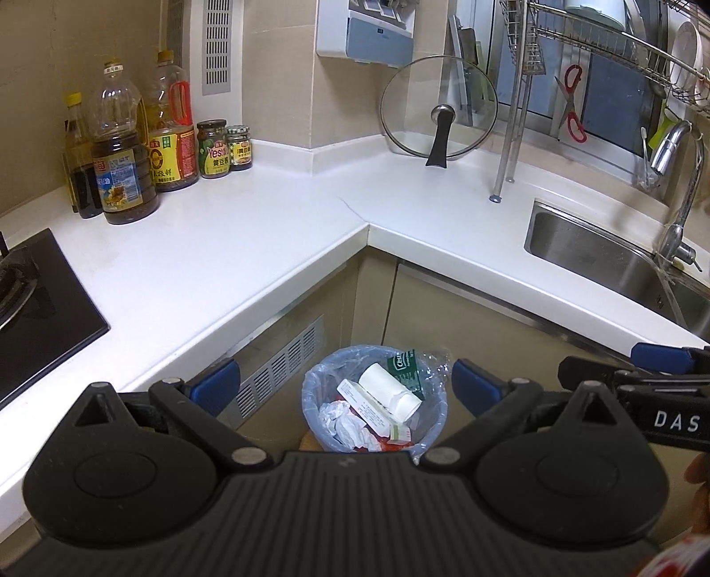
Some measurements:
**Question:** If I'm looking through this camera, how far away is the bare white worktop at pixel (274,248) in inches?
**Answer:** ~17.1in

**Question:** distance camera the green-labelled bottle at pixel (406,365)
(Unit: inches)
**Answer:** ~22.3in

**Question:** Along the viewing direction, how far away is the white tube at pixel (388,390) in inches?
**Answer:** ~21.3in

**Question:** What is the true 3D distance from the white tube at pixel (388,390) to the flat box at pixel (368,410) in inches?
**Answer:** ~2.5in

**Question:** Relative to the camera, is the point at (490,51) nearer than the point at (133,137)?
**Answer:** no

**Question:** Tell me how far into the scene the bin at pixel (436,415) sits, measured from the camera. (Unit: inches)
**Answer:** ~20.1in

**Question:** is the flat box at pixel (368,410) further away than 9.8in from cam
**Answer:** yes

